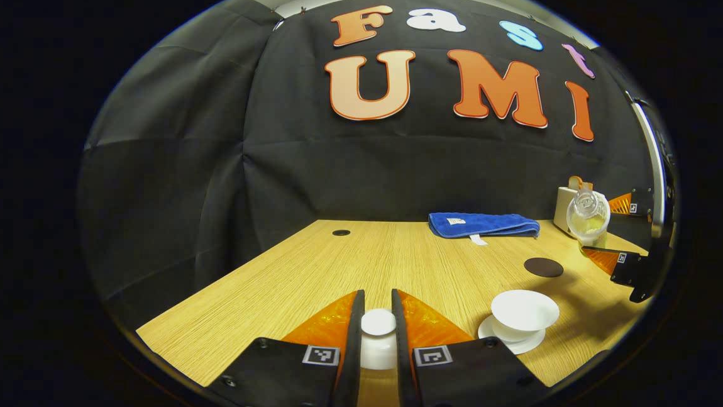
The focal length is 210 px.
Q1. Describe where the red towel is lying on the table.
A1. The towel is blue, not red, and it lies at the back of the table near the black backdrop.

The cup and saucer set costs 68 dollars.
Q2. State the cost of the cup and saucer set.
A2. 68 dollars

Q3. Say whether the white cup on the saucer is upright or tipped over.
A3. Upright

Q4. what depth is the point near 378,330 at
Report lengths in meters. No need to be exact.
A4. Approximately 0.09 m.

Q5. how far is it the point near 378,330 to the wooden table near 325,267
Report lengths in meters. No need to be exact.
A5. Approximately 0.33 m.

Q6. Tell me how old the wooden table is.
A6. Can't tell from the photo

